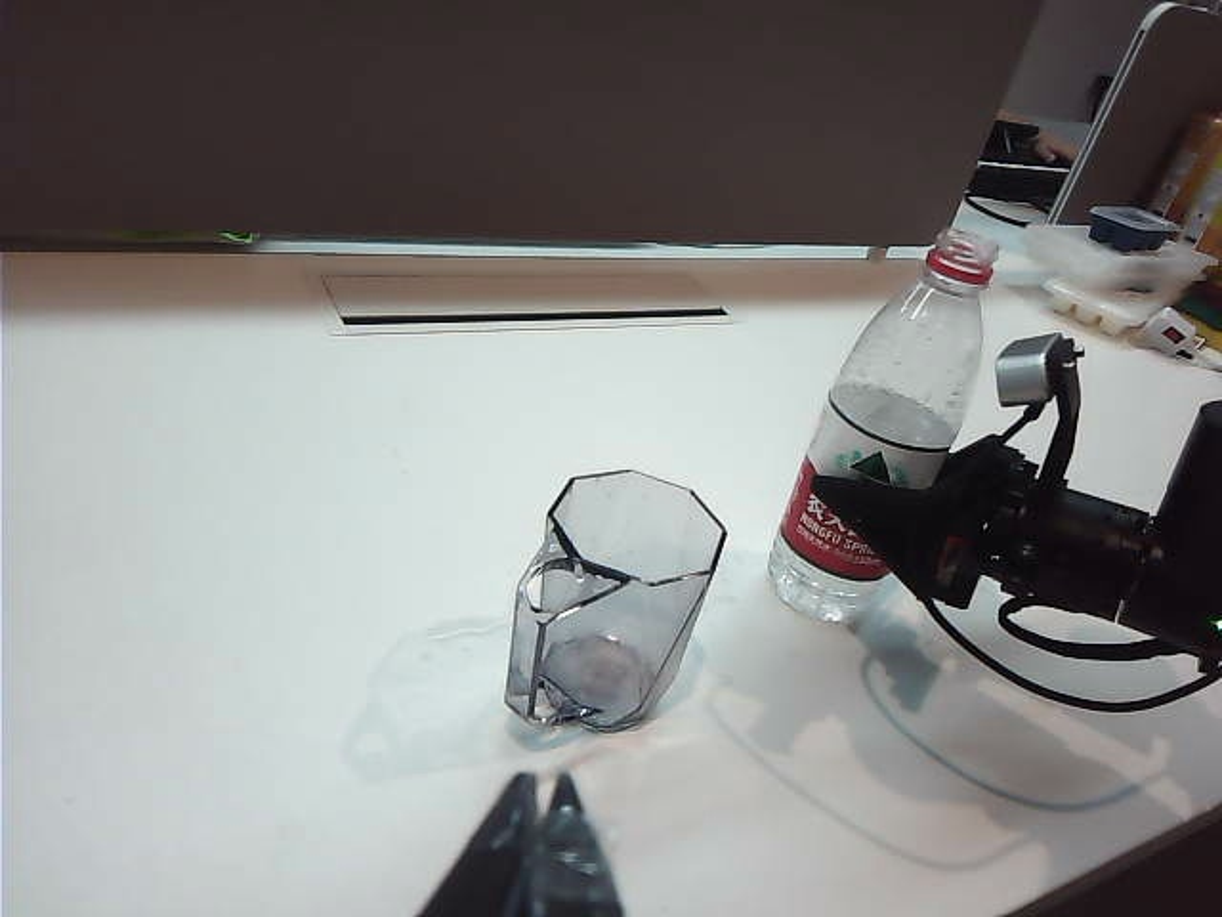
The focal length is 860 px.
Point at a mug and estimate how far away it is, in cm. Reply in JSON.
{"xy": [611, 602], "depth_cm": 35.3}
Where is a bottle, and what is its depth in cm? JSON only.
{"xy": [883, 430], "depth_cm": 43.2}
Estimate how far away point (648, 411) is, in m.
0.67
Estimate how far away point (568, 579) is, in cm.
35.1
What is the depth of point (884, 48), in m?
0.89
